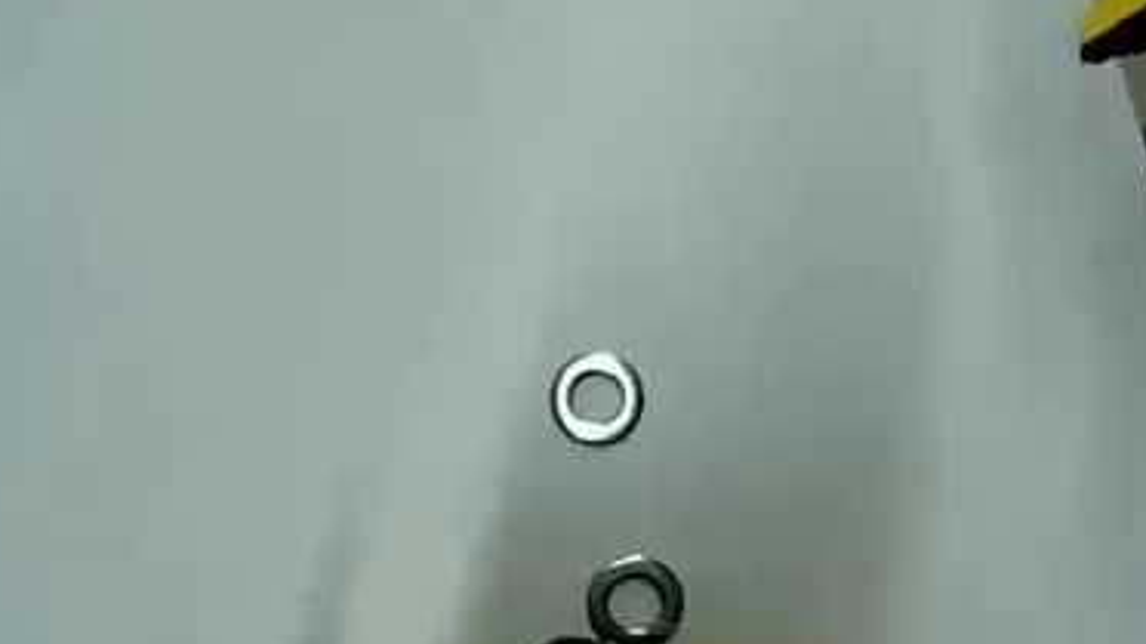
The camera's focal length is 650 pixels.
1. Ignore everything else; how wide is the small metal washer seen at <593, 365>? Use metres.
0.02 m
